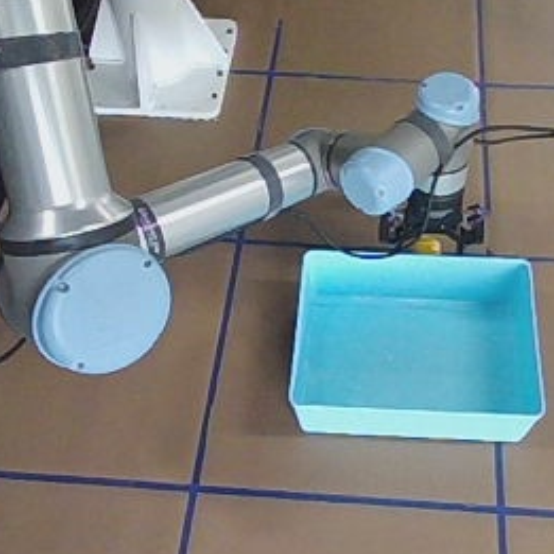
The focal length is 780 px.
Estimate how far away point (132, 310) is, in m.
0.674
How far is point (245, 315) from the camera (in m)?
1.178
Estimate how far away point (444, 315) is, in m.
1.171
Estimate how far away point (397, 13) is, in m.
1.586
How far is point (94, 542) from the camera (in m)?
0.984
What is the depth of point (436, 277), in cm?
115.6
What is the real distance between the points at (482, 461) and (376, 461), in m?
0.141
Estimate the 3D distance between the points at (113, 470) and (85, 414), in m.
0.095
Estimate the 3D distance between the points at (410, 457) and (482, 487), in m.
0.101
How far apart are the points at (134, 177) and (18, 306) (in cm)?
68.8
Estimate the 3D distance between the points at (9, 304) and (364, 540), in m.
0.530
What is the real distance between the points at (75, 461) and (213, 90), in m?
0.712
